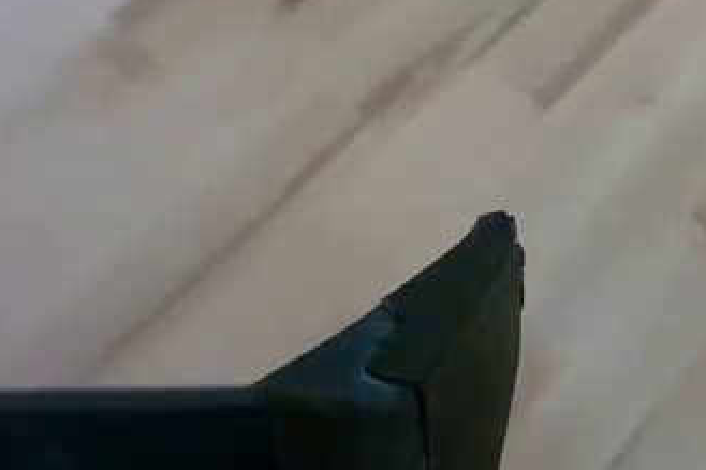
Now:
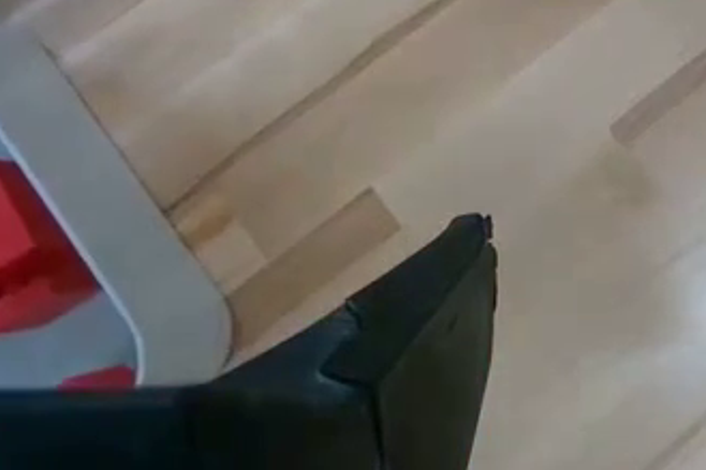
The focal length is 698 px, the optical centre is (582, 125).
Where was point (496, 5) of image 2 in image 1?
out of view
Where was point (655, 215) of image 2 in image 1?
[154, 90]
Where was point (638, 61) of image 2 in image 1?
out of view
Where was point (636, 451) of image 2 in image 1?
[129, 312]
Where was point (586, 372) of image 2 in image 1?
[75, 242]
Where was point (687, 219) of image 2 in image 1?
[189, 91]
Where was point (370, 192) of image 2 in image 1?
out of view
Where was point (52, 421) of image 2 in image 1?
on the gripper
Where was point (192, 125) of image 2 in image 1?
out of view
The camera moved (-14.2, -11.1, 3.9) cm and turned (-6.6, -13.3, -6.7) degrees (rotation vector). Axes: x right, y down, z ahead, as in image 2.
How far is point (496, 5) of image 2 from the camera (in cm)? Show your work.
In image 1: out of view, so can't triangulate
Depth: about 31.6 cm
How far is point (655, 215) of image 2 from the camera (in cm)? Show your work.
In image 1: (154, 90)
Lens distortion: small
With the camera's turn undone = (154, 90) rotated by (6.6, 13.3, 6.7) degrees = (358, -20)
Shift in x = 358 - 655 = -297 px
Pixels from centre = 358 - 582 = -224 px
Depth = (focal length * move right - pixels from centre * move ahead) / shift = (698 * (-14.2) - (-224) * 3.9) / (-297) = (-9911.6 - (-873.6)) / (-297) = -9038 / (-297) = 30.4 cm
